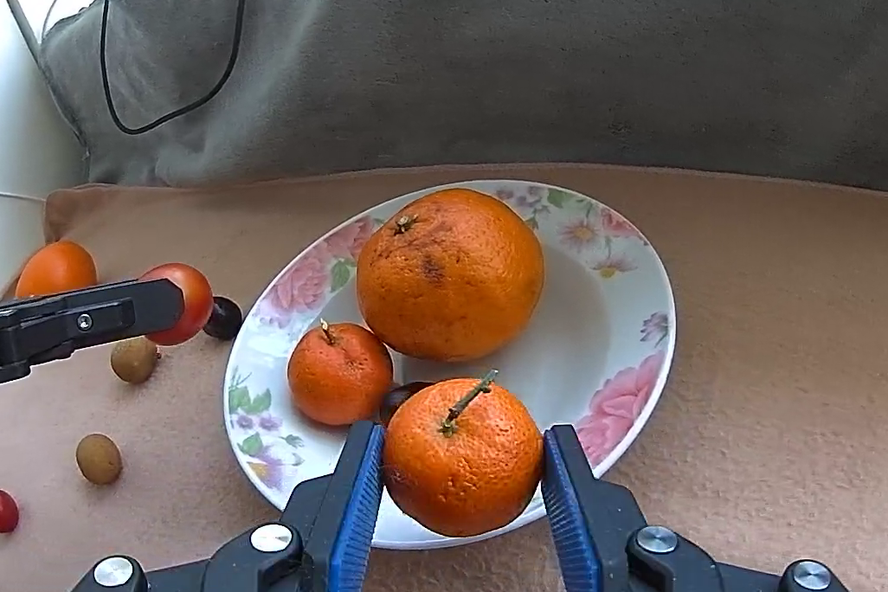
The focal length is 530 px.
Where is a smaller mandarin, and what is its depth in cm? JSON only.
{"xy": [339, 373], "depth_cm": 18.9}
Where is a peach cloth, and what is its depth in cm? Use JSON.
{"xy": [844, 363], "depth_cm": 16.7}
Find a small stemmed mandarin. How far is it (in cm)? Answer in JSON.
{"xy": [463, 455], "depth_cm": 10.5}
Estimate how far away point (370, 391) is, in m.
0.192
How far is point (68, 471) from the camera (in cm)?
22.9
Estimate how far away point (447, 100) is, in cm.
26.5
